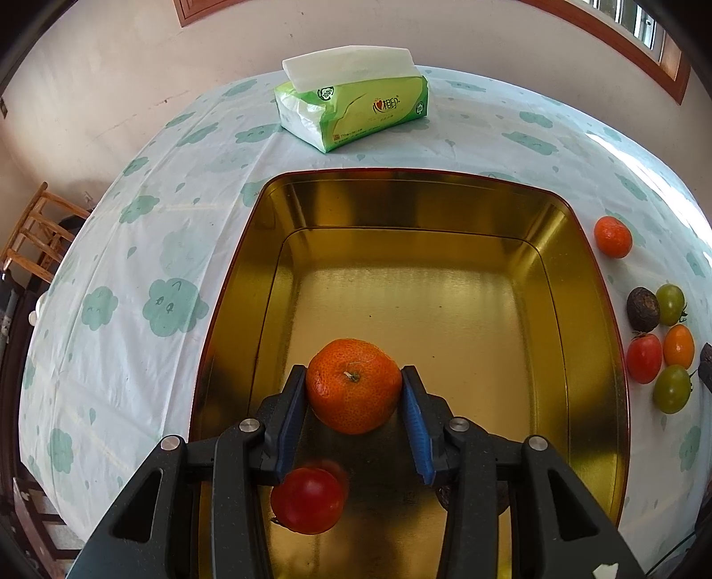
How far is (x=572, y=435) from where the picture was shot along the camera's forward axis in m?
0.102

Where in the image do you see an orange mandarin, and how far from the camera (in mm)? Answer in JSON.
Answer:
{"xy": [353, 385], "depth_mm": 98}

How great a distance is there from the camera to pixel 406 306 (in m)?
0.148

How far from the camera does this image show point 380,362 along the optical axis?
0.345 ft

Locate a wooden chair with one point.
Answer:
(35,236)

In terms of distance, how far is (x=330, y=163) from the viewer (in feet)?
0.697

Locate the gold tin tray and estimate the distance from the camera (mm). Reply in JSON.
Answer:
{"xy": [444, 209], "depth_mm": 149}

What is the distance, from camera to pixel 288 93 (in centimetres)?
19.6

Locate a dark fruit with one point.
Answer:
(444, 492)

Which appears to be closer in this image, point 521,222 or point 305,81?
point 521,222

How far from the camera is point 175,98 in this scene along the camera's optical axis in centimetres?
59.6

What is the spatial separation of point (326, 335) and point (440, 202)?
0.098m

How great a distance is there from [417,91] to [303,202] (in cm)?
18.5

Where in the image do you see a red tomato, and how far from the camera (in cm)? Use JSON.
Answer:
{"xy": [309, 501], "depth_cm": 8.6}

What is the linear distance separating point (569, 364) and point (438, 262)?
102mm

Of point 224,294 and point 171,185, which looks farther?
point 171,185

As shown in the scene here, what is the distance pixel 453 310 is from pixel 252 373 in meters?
0.114

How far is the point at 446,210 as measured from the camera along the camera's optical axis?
15.0cm

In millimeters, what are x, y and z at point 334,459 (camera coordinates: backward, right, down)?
(-116, -9, 75)

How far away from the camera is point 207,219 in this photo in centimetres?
19.5

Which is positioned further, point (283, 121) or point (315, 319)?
point (283, 121)

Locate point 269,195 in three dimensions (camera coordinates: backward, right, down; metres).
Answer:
(-0.133, -0.045, -0.057)

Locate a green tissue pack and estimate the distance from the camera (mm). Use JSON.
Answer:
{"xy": [356, 112], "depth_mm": 197}
